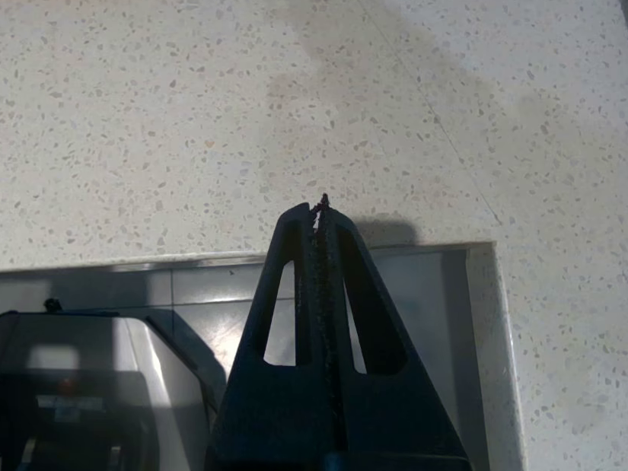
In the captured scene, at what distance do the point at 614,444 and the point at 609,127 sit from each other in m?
0.159

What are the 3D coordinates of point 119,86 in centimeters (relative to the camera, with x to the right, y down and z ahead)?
(-10.4, -7.9, 25.3)

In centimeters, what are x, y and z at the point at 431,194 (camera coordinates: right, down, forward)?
(5.9, -2.1, 25.7)

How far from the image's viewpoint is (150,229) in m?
0.236

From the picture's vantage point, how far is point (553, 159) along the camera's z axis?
0.267 metres

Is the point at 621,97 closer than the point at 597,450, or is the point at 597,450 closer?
the point at 597,450

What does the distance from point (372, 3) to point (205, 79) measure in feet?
0.334

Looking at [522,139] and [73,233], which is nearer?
[73,233]

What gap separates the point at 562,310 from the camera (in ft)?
0.824

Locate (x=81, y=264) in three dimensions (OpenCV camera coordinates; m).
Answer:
(-0.116, 0.014, 0.233)

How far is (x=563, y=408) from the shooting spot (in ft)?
0.792

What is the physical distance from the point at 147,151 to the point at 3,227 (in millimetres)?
83

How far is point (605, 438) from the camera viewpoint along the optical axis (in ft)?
0.789

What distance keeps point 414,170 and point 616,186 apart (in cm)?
10.4

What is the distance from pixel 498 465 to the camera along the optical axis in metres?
0.248

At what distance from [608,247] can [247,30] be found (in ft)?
0.715

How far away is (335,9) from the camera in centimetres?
27.3

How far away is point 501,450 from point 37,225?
25.4cm

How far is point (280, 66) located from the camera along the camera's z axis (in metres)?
0.263

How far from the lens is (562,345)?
0.813 feet
